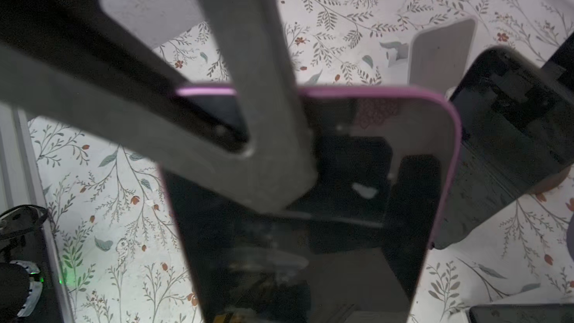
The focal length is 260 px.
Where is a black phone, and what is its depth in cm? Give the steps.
Position in the image: (531, 127)
Edges: (455, 90), (525, 192)
Size in the image = √((525 - 455)² + (192 - 90)²) = 124 px
Real size ≈ 7.2 cm
Depth = focal length × real size / size in the image = 260 × 7.2 / 124 = 15.1 cm
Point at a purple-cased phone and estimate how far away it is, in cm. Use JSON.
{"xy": [284, 299], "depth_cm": 8.3}
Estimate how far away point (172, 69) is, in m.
0.063
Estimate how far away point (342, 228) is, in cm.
7.1
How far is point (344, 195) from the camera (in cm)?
6.6
